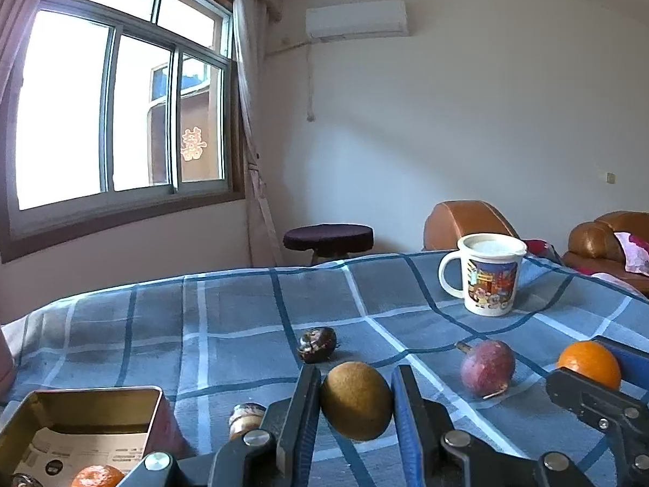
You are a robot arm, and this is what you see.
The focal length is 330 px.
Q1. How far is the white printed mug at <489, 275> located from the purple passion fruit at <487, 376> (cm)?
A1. The purple passion fruit at <487, 376> lies at a distance from the white printed mug of about 19.4 centimetres.

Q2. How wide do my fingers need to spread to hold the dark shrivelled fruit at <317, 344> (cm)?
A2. A grasp on the dark shrivelled fruit at <317, 344> requires a jaw opening of about 4.3 centimetres.

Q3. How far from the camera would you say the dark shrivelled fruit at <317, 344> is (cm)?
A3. The dark shrivelled fruit at <317, 344> lies at roughly 33.6 centimetres from the camera.

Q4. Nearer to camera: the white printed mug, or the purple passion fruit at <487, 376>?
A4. The nearer to the camera, of the white printed mug and the purple passion fruit at <487, 376>, is the purple passion fruit.

